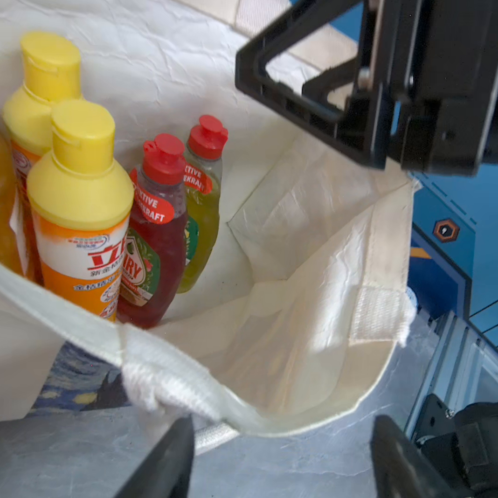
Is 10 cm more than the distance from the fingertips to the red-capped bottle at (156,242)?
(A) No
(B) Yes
A

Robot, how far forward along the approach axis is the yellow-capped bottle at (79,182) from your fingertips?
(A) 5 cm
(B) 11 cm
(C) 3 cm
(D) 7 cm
B

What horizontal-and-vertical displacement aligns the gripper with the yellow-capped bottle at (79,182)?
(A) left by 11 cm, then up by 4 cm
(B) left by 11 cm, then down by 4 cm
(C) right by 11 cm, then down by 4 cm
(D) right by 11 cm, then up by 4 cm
A

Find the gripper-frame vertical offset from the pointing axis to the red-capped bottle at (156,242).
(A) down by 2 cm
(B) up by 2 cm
A

